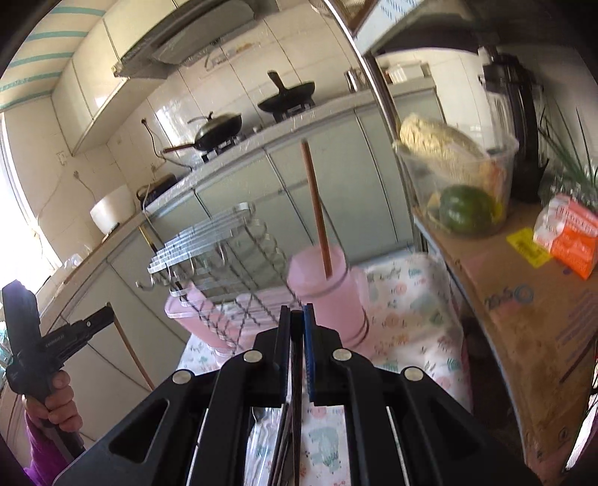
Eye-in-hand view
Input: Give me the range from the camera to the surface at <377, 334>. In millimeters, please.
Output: Close to 304 millimeters.
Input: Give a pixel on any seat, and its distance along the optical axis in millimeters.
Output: This photo doesn't show any seat.
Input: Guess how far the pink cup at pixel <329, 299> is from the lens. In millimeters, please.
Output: 210 millimeters, roughly.
